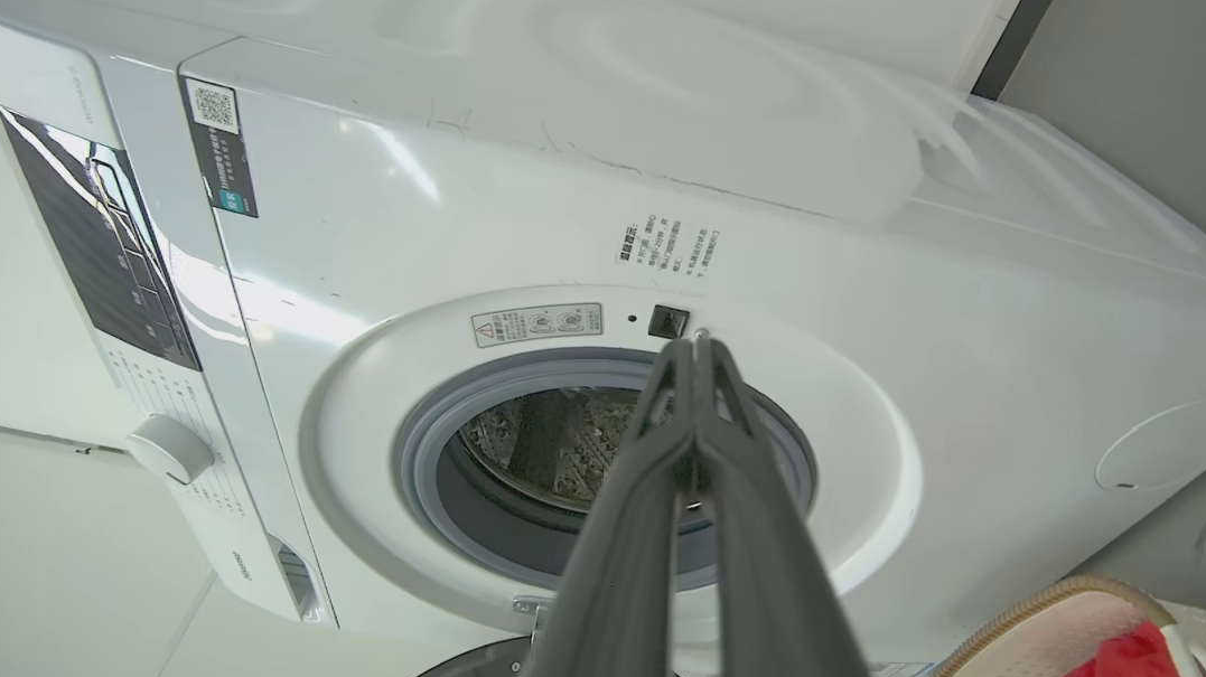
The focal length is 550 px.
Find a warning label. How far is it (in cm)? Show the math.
Location: (549, 320)
Edges: (473, 331), (601, 316)
Size in the image = sqrt((601 - 473)^2 + (331 - 316)^2) = 129 px
Real size ≈ 8.1 cm
Distance = focal length * real size / size in the image = 550 * 8.1 / 129 = 34.5 cm
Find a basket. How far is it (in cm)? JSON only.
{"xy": [1041, 639], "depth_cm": 45.1}
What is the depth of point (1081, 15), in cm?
68.5
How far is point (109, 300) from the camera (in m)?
0.32
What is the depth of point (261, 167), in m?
0.26
